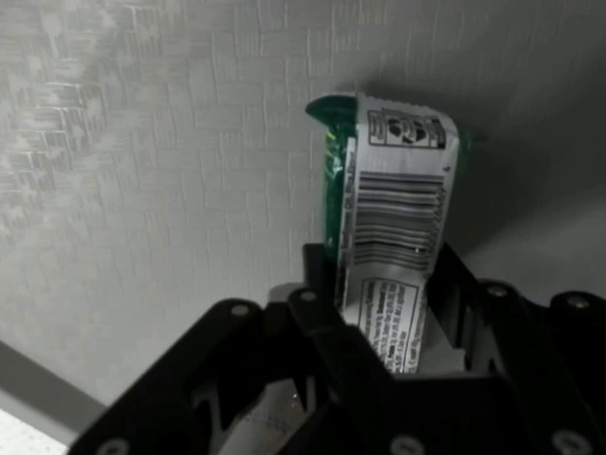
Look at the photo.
Operator: Is the distance from the camera to the spot at (552, 252) smaller than the distance from the camera to the spot at (304, 36)? Return a boolean.
Robot: False
Operator: How far does the camera sit from the spot at (9, 117)?
Robot: 16.6cm.
Operator: Which one is farther, camera-wise: the spot at (381, 158) or the spot at (177, 57)?
Robot: The spot at (177, 57).
Operator: distance camera the spot at (431, 83)
Robot: 15.9cm.
Operator: Judging from the image, how far is the spot at (9, 117) from the spot at (304, 36)?
Robot: 11.2cm.
Operator: Is the separation between the spot at (385, 316) and the camera under 6.6cm? Return a boolean.
Robot: False
